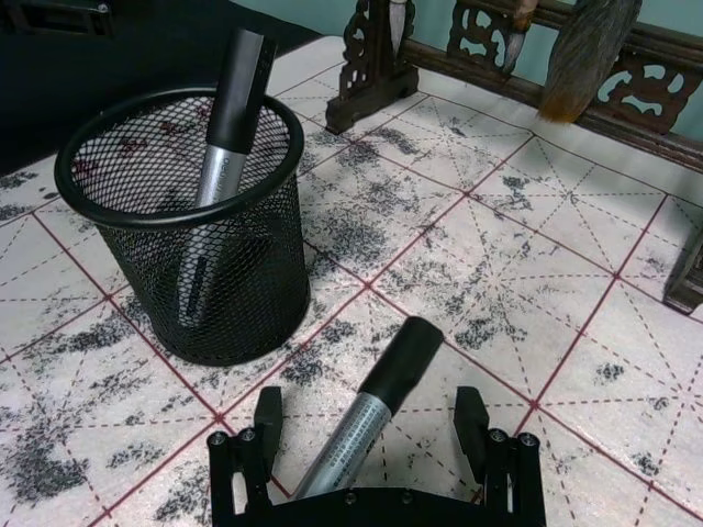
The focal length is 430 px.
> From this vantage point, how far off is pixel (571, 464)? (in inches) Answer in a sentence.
The camera sees pixel (571, 464) at a depth of 7.0 in.
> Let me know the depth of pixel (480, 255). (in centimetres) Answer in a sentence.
The range from the camera to pixel (480, 255) is 25.3 cm.
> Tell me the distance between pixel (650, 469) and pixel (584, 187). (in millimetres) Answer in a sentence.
The distance from pixel (650, 469) to pixel (584, 187) is 186 mm.
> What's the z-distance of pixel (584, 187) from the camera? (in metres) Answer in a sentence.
The camera sees pixel (584, 187) at a depth of 0.296 m.
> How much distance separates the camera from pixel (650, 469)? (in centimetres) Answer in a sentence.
Looking through the camera, pixel (650, 469) is about 17.6 cm away.
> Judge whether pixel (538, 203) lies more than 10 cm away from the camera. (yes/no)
yes
